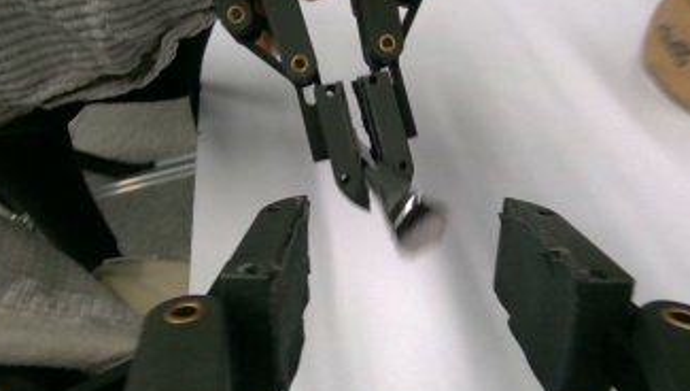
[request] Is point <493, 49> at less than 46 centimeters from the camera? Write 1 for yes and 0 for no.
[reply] 1
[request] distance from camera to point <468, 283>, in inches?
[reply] 9 inches.
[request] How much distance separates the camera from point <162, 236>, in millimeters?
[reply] 1079 millimeters.
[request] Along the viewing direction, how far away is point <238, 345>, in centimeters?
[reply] 7 centimeters.
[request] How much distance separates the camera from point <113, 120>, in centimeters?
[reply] 140 centimeters.
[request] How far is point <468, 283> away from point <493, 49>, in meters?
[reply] 0.18 meters.
